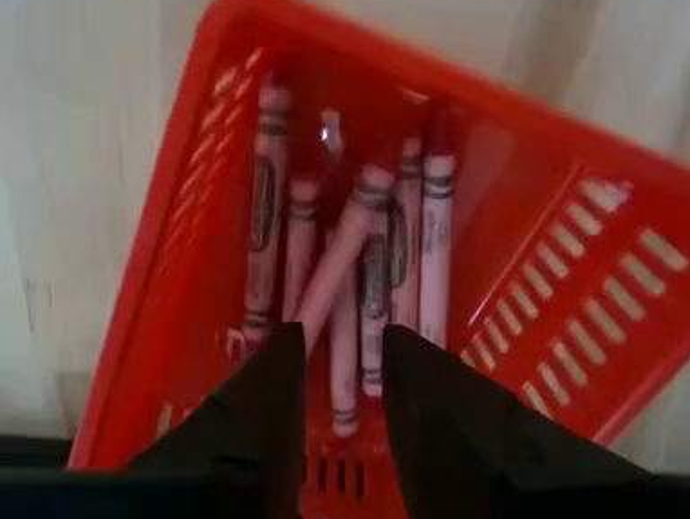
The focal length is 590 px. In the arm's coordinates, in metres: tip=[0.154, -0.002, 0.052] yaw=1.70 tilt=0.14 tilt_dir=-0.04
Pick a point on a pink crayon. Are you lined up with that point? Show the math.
Pink crayon: pixel (270, 179)
Spot straight below the gripper: (335, 230)
Offset right in the image ~ -0.017 m
Offset up in the image ~ 0.013 m
Image right, in the arm's axes = (cos(yaw), sin(yaw)) = (cos(1.70), sin(1.70)) = (-0.129, 0.992)
Image up, in the arm's axes = (-sin(yaw), cos(yaw)) = (-0.992, -0.129)
Move = offset right * image right + offset up * image up = -0.017 * (-0.129, 0.992) + 0.013 * (-0.992, -0.129) = (-0.011, -0.019) m
New position = tip + move = (0.154, -0.002) + (-0.011, -0.019) = (0.143, -0.021) m
Length of the move = sqrt((-0.011)**2 + (-0.019)**2) = 0.022 m
Lined up (within 0.02 m)? 0.022 >= 0.02, so no
